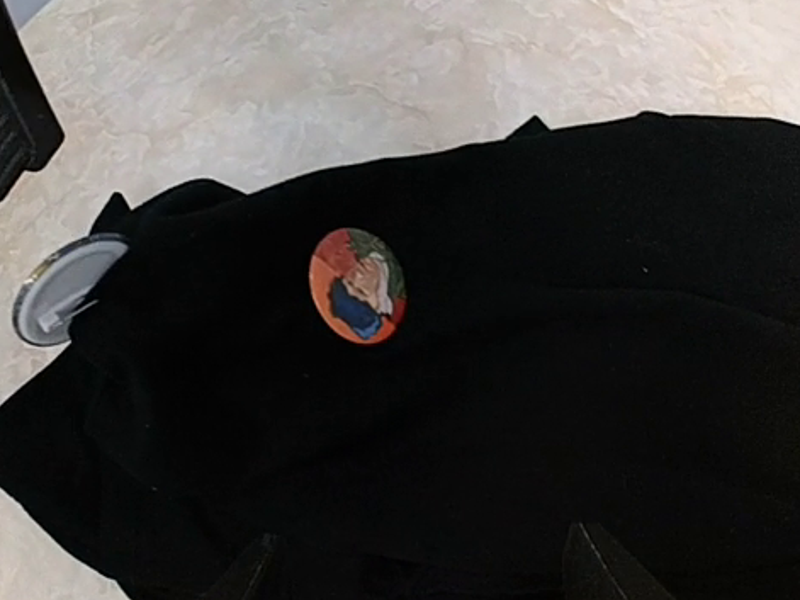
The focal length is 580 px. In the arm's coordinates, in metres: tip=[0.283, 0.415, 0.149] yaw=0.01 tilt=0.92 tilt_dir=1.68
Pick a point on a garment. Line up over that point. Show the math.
Garment: at (673, 339)
Where the gripper would land: (461, 543)
Offset right in the image ≈ 0.088 m
Offset up in the image ≈ 0.071 m
Image right, in the arm's axes = (cos(yaw), sin(yaw)) = (cos(0.01), sin(0.01)) = (1.000, 0.010)
Image up, in the arm's axes = (-sin(yaw), cos(yaw)) = (-0.010, 1.000)
Move = offset right × image right + offset up × image up = 0.088 × (1.000, 0.010) + 0.071 × (-0.010, 1.000) = (0.087, 0.072) m
Target = tip + move = (0.283, 0.415) + (0.087, 0.072) = (0.370, 0.487) m
Distance to move = √(0.087² + 0.072²) = 0.113 m
Lined up already (within 0.02 m)? 0.113 ≥ 0.02, so no
